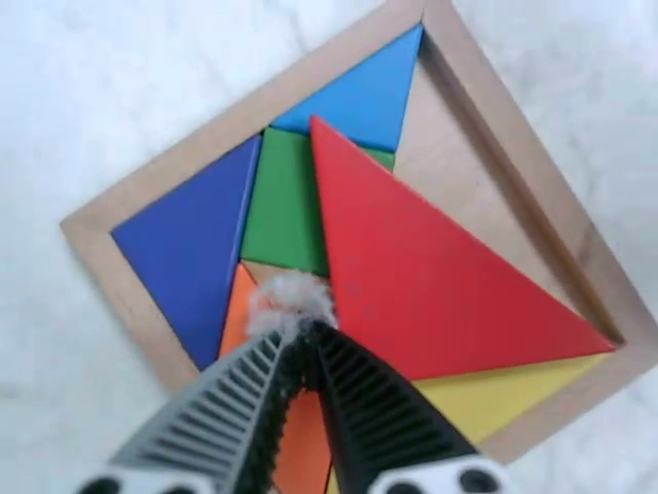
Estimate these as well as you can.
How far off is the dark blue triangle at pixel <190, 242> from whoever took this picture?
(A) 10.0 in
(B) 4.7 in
(B) 4.7 in

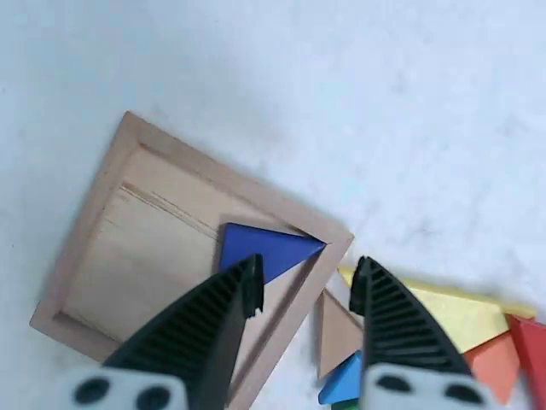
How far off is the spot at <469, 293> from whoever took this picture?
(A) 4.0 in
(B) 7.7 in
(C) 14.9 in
(B) 7.7 in

